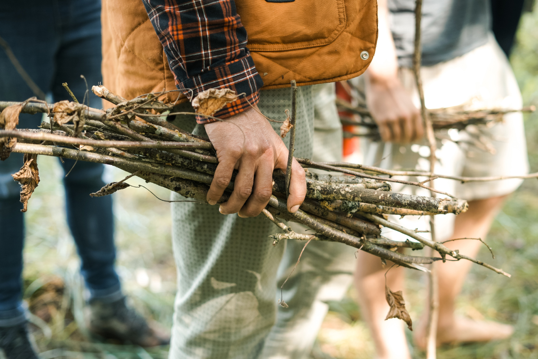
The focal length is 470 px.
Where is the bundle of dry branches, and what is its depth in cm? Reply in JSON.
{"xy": [435, 116], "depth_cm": 109.5}
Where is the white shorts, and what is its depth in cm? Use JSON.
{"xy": [463, 158], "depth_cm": 114.6}
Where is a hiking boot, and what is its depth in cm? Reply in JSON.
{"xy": [124, 324], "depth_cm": 127.5}
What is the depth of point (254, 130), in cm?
69.5
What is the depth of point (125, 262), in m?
1.602
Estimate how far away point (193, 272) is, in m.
0.872
